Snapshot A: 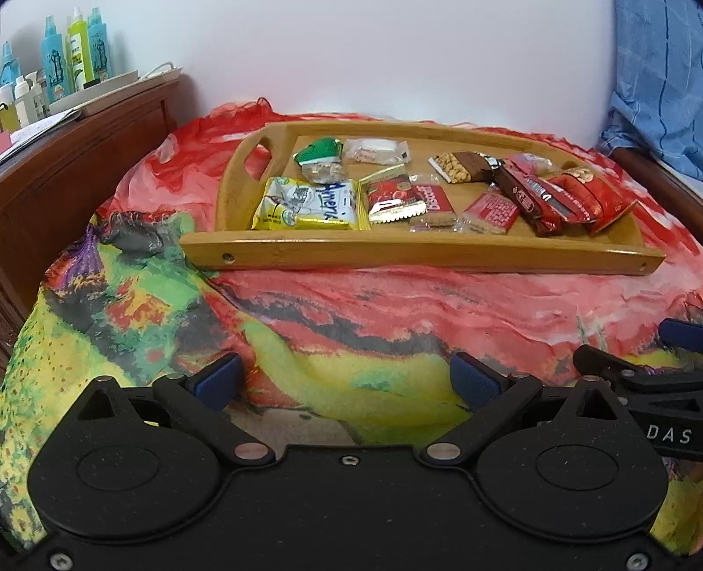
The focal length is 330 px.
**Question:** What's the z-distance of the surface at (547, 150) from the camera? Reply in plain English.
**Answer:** Looks like 34.1 cm.

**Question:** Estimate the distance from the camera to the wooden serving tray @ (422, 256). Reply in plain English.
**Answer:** Around 18.8 cm.

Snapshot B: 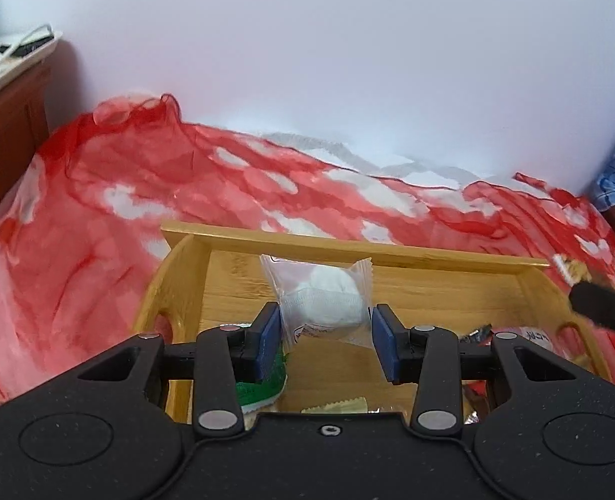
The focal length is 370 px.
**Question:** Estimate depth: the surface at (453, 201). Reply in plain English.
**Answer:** Roughly 43.2 cm.

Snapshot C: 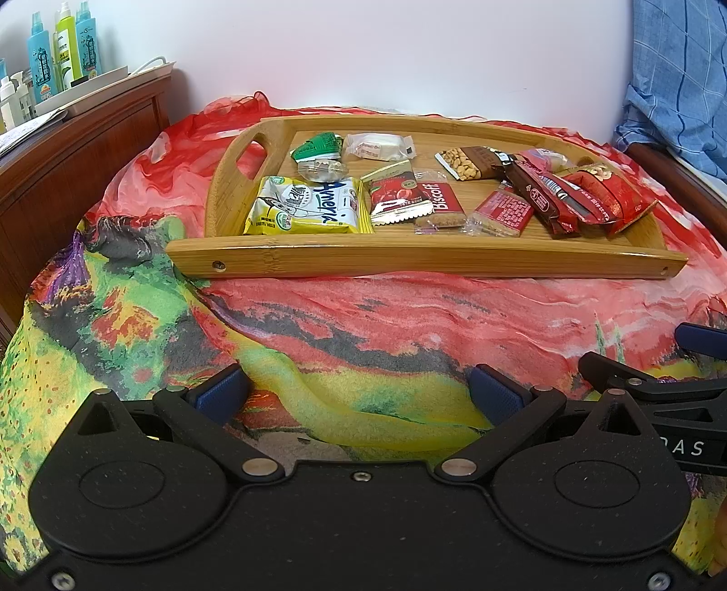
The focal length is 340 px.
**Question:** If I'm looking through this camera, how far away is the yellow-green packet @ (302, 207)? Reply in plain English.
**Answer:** 20.1 cm, roughly.

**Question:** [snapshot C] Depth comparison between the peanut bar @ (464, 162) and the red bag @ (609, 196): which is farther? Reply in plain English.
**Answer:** The peanut bar is more distant.

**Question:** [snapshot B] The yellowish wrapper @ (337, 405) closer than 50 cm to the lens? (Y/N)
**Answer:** Y

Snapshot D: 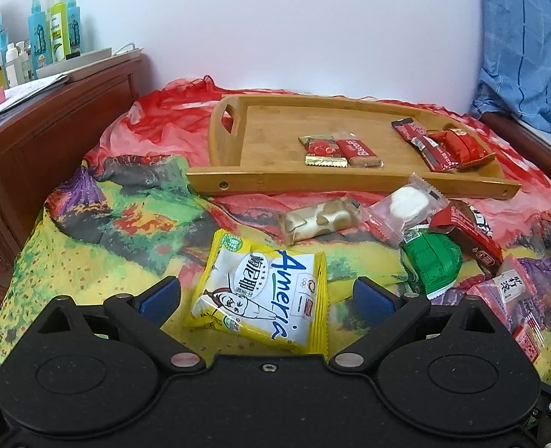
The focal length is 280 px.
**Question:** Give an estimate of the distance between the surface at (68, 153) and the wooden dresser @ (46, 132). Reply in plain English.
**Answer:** Roughly 6.1 cm.

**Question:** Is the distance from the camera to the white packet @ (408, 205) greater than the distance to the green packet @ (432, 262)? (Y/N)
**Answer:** Y

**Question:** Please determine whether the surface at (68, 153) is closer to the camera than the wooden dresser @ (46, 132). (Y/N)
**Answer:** N

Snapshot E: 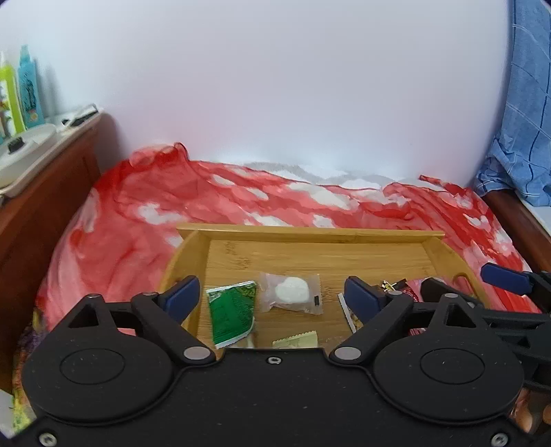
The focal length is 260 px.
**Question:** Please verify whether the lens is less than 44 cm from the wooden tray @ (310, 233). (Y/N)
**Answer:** Y

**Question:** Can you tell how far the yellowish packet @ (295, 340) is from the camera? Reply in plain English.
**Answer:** It's roughly 21.3 cm from the lens.

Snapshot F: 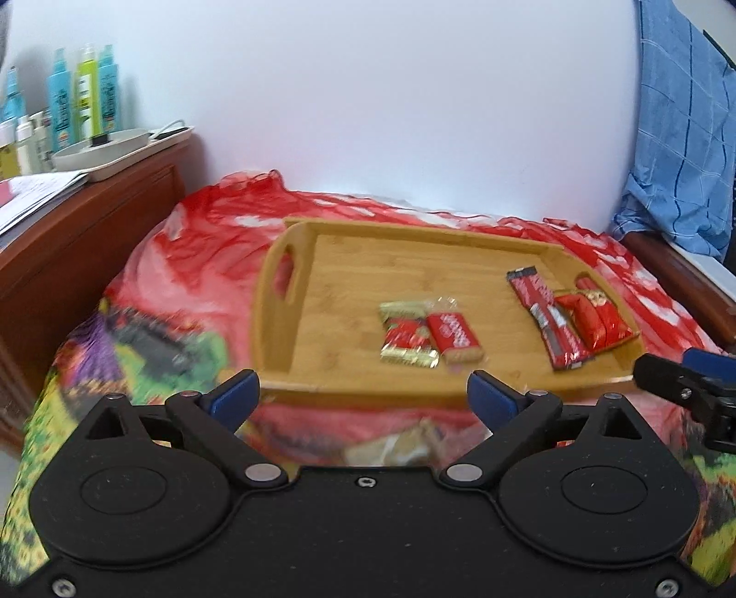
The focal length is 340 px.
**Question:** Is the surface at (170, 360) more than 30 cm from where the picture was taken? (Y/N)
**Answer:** N

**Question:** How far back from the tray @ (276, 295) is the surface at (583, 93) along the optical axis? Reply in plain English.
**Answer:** About 25.7 cm.

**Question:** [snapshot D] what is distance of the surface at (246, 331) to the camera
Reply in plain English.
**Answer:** Somewhere near 14.3 cm.

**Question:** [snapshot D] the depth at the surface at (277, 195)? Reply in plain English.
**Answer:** That's 23.8 cm.

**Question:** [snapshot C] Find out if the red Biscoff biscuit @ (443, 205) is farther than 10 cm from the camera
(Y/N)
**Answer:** Y

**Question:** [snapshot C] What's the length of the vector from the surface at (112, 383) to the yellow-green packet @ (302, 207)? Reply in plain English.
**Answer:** Best guess: 15.2 cm.

